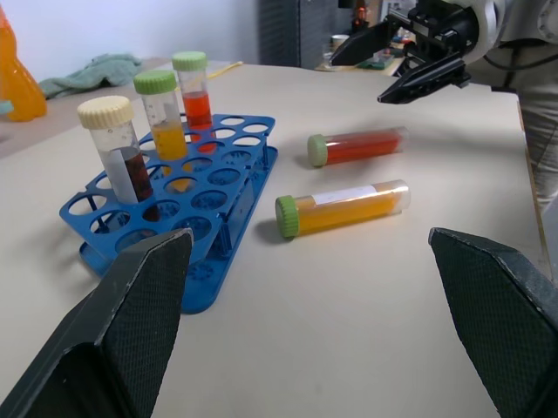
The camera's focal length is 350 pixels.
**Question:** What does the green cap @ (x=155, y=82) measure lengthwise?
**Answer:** around 31 millimeters

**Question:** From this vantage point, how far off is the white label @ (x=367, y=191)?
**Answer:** around 289 millimeters

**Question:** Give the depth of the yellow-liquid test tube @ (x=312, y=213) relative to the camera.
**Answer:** around 274 millimeters

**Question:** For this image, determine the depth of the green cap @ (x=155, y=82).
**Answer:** around 272 millimeters

